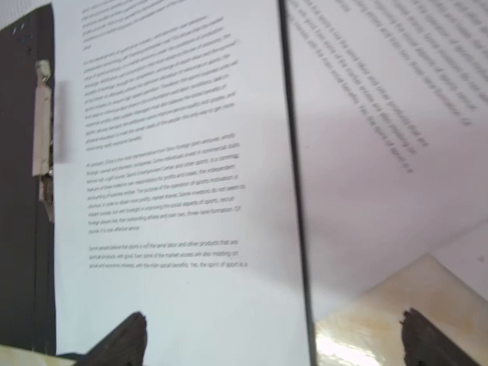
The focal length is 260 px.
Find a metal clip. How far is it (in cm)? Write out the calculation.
Pixel: (42, 161)
Opposite edges: (42, 59), (42, 202)
Size in pixels = 202 - 59 = 143 px
Real size ~ 11.9 cm
Depth = focal length * real size / size in pixels = 260 * 11.9 / 143 = 21.6 cm
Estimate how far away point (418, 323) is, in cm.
8.5
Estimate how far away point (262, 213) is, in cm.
16.0
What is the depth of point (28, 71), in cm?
26.1
